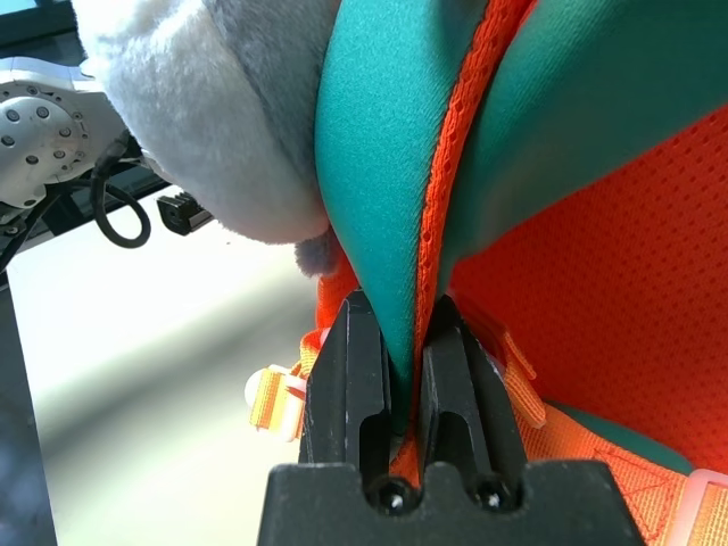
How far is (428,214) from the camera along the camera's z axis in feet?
0.287

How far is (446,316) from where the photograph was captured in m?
0.105

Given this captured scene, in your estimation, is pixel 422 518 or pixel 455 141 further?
pixel 455 141

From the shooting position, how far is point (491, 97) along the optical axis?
0.257 ft

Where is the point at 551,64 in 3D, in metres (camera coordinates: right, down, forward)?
(0.031, -0.033, 0.072)

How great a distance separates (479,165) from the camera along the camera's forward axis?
85mm

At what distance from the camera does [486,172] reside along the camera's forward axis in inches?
3.40

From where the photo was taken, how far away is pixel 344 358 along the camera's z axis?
0.096 metres

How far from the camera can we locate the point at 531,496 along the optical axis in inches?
2.39

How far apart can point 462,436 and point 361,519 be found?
0.027m

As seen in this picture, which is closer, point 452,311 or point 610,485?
point 610,485

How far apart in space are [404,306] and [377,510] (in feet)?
0.144

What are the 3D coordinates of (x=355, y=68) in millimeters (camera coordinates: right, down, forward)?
(0, -41, 91)

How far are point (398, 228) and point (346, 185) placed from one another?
1.7 cm

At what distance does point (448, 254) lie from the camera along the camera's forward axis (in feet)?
0.328

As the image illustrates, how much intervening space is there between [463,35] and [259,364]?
0.862 feet

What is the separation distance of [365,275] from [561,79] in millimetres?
55

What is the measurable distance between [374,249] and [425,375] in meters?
0.029

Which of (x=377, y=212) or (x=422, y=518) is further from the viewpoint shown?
(x=377, y=212)

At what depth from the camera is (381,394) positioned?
3.32 inches

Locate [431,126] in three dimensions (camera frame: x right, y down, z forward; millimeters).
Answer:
(14, -26, 81)
